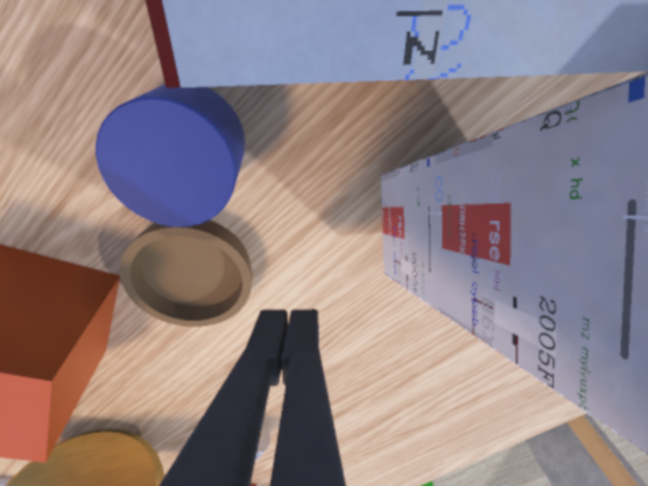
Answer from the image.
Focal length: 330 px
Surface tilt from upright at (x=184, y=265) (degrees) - 90 deg
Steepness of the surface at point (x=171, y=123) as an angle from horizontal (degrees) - 0 deg
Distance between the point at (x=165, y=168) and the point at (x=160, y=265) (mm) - 63 millimeters
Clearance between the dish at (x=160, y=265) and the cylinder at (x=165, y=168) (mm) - 11 millimeters
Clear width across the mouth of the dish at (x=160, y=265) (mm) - 44 millimeters
